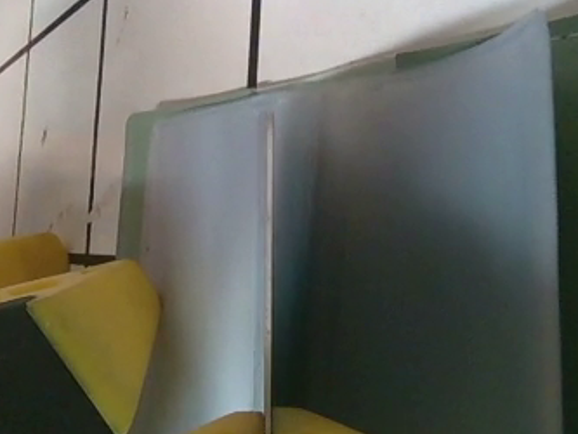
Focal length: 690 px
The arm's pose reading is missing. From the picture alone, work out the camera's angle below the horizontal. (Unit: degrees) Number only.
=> 36
